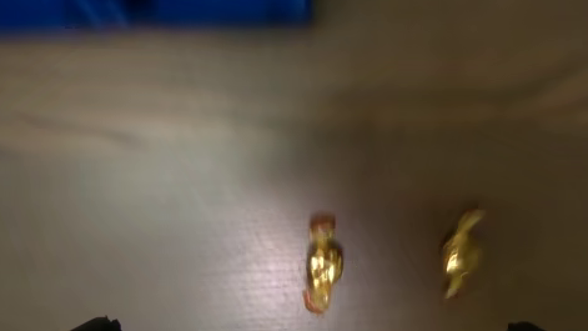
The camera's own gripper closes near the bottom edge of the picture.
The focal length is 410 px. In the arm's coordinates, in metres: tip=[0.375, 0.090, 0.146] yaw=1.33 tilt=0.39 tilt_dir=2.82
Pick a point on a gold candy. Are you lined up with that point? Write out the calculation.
Gold candy: at (325, 254)
Spot straight below the gripper: (311, 218)
Error right in the picture: about 0.010 m
Error up in the picture: about -0.022 m
Picture right, in the arm's axes = (cos(yaw), sin(yaw)) = (cos(1.33), sin(1.33)) = (0.238, 0.971)
Picture up, in the arm's axes = (-sin(yaw), cos(yaw)) = (-0.971, 0.238)
Move = error right * picture right + error up * picture up = 0.010 * (0.238, 0.971) + (-0.022) * (-0.971, 0.238) = (0.024, 0.004) m
New position = tip + move = (0.375, 0.090) + (0.024, 0.004) = (0.399, 0.094) m
Distance to move = sqrt(0.024^2 + 0.004^2) = 0.024 m
Lined up (within 0.02 m)? 0.024 >= 0.02, so no
